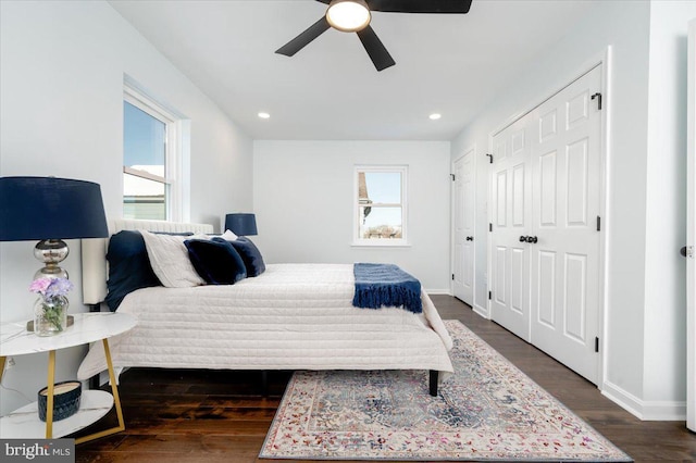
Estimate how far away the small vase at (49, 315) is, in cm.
134.4
